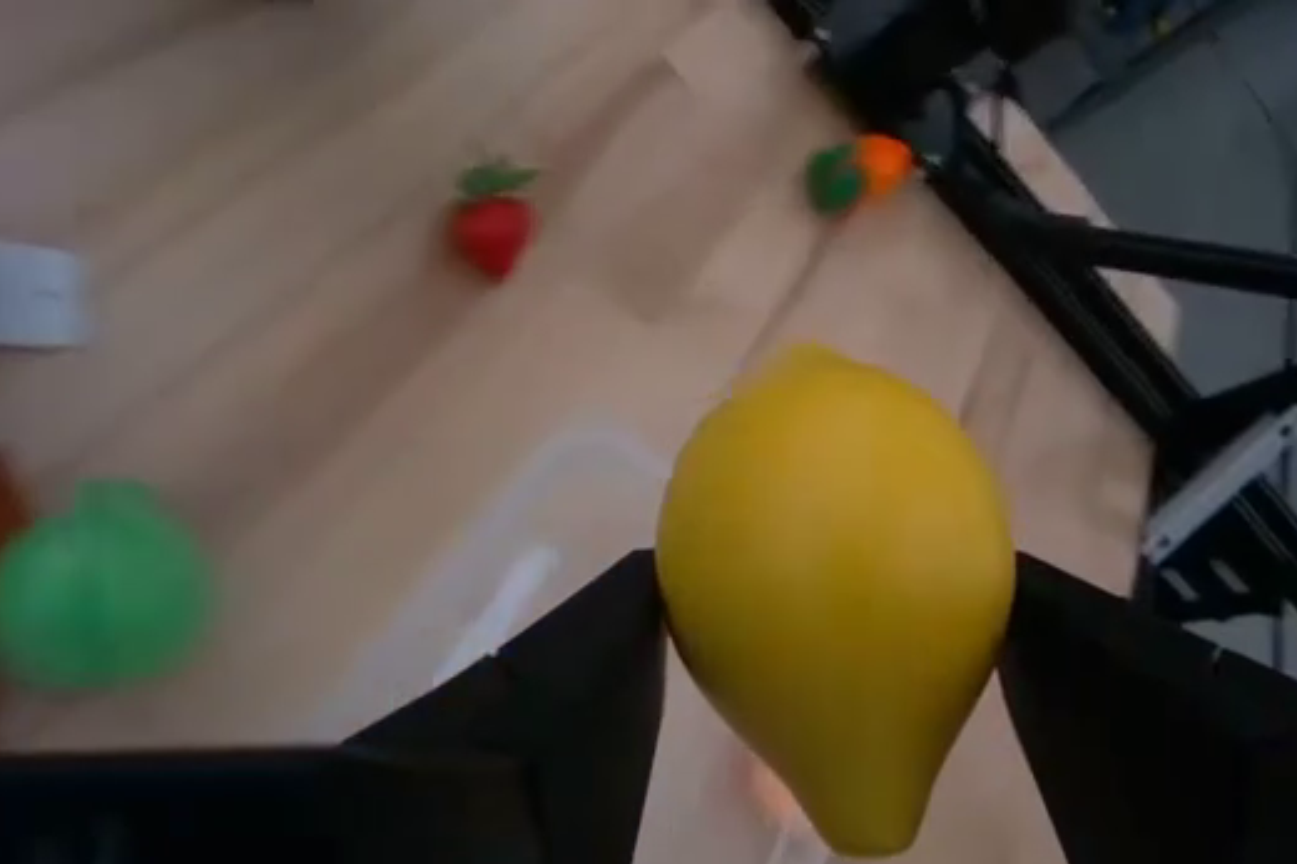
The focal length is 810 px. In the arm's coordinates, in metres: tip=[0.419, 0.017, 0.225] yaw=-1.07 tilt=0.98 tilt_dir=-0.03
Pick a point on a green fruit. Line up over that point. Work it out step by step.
Green fruit: at (93, 586)
Spot straight below the gripper: (831, 595)
Error right in the picture: about -0.091 m
Error up in the picture: about 0.030 m
Picture right, in the arm's axes = (cos(yaw), sin(yaw)) = (cos(-1.07), sin(-1.07)) = (0.480, -0.877)
Picture up, in the arm's axes = (-sin(yaw), cos(yaw)) = (0.877, 0.480)
Move = error right * picture right + error up * picture up = -0.091 * (0.480, -0.877) + 0.030 * (0.877, 0.480) = (-0.017, 0.094) m
Target = tip + move = (0.419, 0.017) + (-0.017, 0.094) = (0.402, 0.111) m
Distance to move = sqrt((-0.017)^2 + 0.094^2) = 0.096 m
Lined up already (within 0.02 m)? 0.096 >= 0.02, so no
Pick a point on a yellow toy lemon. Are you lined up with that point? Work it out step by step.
Yellow toy lemon: at (830, 586)
Spot straight below the gripper: (831, 595)
Error right in the picture: about -0.017 m
Error up in the picture: about -0.006 m
Picture right, in the arm's axes = (cos(yaw), sin(yaw)) = (cos(-1.07), sin(-1.07)) = (0.480, -0.877)
Picture up, in the arm's axes = (-sin(yaw), cos(yaw)) = (0.877, 0.480)
Move = error right * picture right + error up * picture up = -0.017 * (0.480, -0.877) + (-0.006) * (0.877, 0.480) = (-0.013, 0.012) m
Target = tip + move = (0.419, 0.017) + (-0.013, 0.012) = (0.406, 0.029) m
Distance to move = sqrt((-0.013)^2 + 0.012^2) = 0.018 m
Lined up (within 0.02 m)? 0.018 < 0.02, so yes
